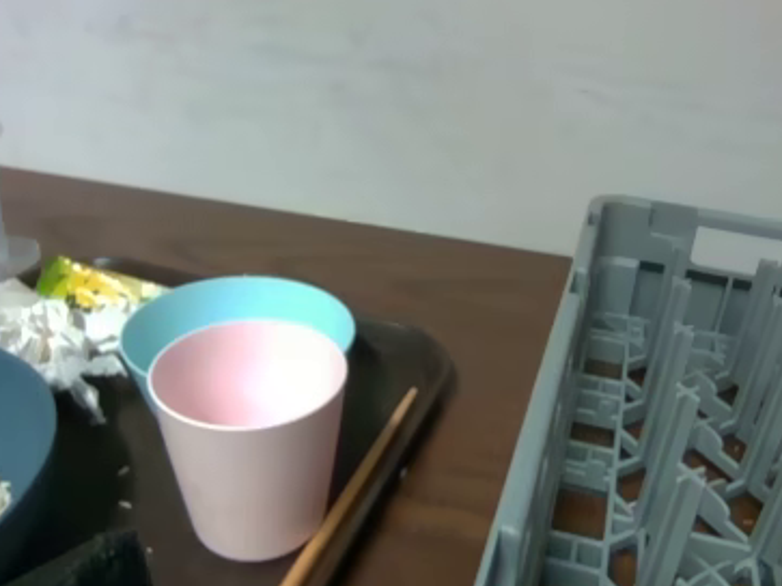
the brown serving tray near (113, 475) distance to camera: 33.0 centimetres
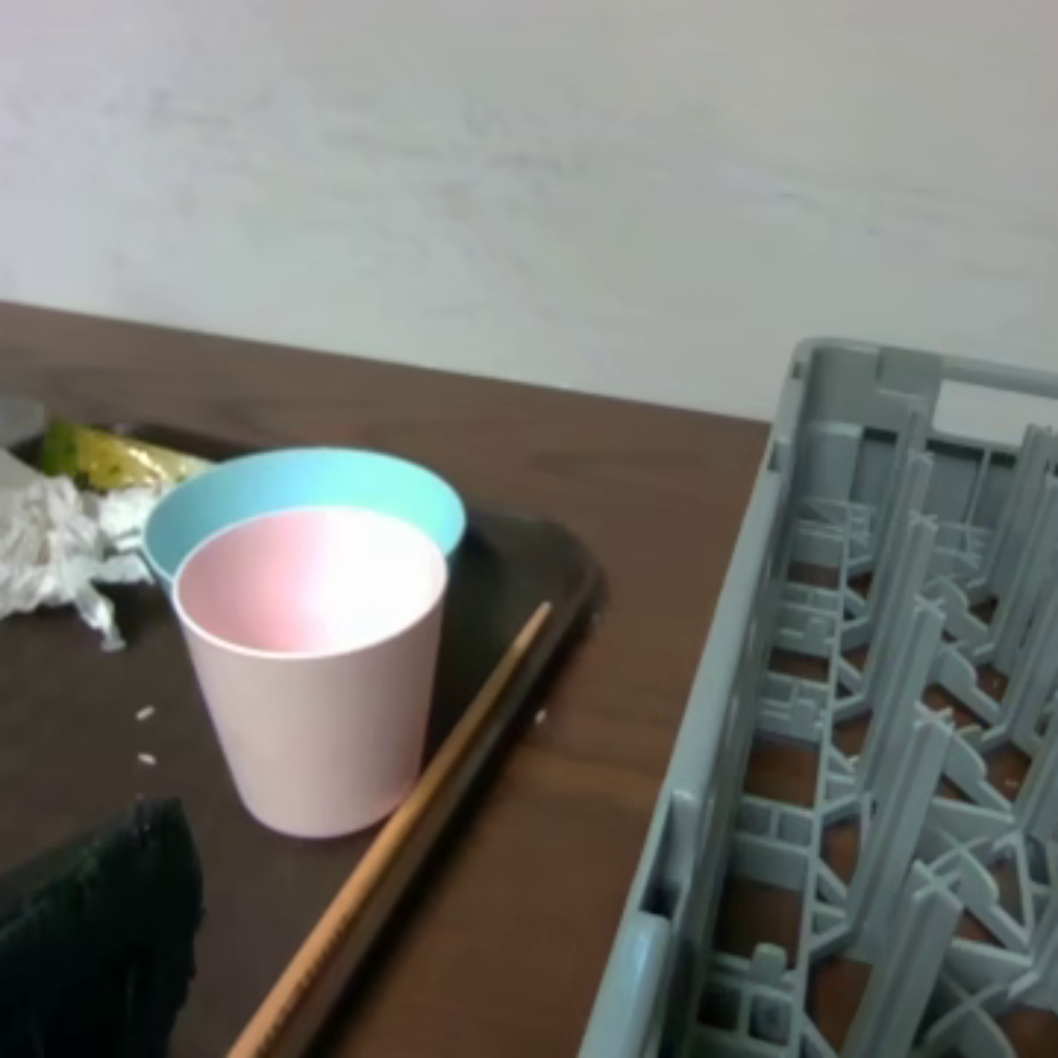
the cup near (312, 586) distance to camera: 30.4 centimetres
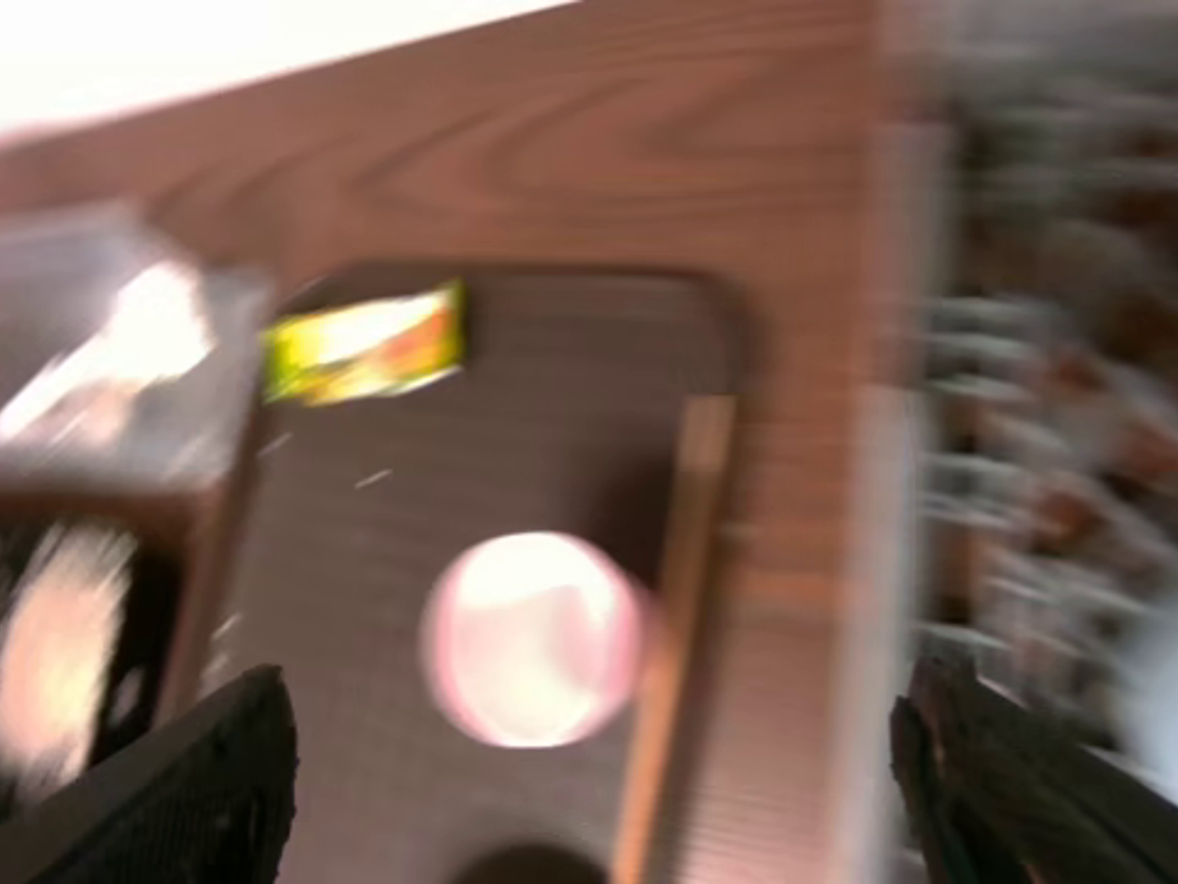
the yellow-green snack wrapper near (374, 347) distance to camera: 45.3 centimetres
